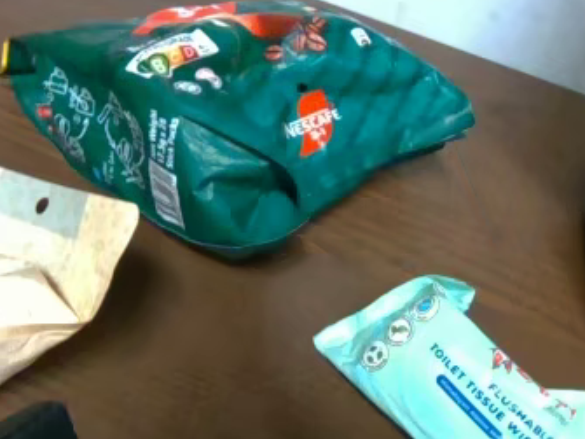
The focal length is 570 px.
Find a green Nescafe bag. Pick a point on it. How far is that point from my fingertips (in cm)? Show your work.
Where the fingertips would meet: at (340, 434), depth ≈ 9.5 cm
Green Nescafe bag: at (227, 109), depth ≈ 27.6 cm
Forward = object depth - fingertip depth = 27.6 - 9.5 = 18.1 cm
Right of the fingertips ≈ -5.7 cm
Down from the fingertips ≈ -9.4 cm
Total distance = sqrt(forward^2 + right^2 + down^2) = sqrt(18.1^2 + (-5.7)^2 + (-9.4)^2) = 21.2 cm
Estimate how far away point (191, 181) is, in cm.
25.5
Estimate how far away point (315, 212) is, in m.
0.318
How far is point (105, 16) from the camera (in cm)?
45.6
